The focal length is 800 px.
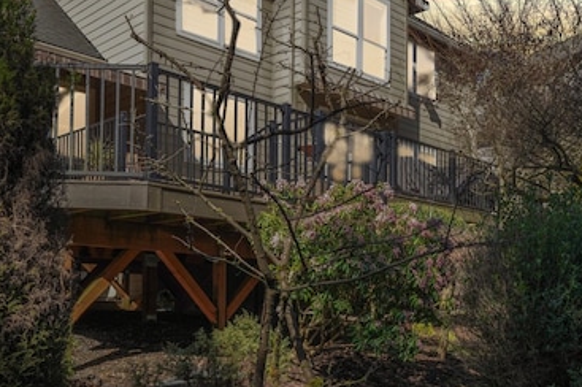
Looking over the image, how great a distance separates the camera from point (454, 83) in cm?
2285

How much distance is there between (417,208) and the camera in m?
10.1

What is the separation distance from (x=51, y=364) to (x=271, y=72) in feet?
45.8

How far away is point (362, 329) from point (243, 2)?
10623 mm

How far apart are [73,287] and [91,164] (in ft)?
22.3

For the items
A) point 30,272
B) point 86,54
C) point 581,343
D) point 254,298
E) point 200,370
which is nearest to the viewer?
point 30,272

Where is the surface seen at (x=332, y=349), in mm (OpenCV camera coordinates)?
(495, 1869, 9572)

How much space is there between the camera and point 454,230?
34.9 ft

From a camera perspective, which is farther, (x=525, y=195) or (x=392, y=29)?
(x=392, y=29)

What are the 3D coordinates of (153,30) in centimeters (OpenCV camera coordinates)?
(-263, -311, 1540)

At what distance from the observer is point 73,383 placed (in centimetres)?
782

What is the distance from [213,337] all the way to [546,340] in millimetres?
3761

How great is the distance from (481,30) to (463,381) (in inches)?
552

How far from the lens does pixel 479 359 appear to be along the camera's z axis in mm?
7546

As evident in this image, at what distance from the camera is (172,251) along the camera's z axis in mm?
9261

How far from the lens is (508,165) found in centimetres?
1695

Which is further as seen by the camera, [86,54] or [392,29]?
[392,29]

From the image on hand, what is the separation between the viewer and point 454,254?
9.10 m

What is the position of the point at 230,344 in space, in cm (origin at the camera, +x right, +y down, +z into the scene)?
(-66, 167, 884)

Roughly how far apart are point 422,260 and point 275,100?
9.84m

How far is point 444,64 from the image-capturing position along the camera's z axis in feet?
78.3

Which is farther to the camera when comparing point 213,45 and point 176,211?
point 213,45

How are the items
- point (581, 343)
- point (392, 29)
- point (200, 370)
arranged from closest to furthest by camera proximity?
1. point (581, 343)
2. point (200, 370)
3. point (392, 29)
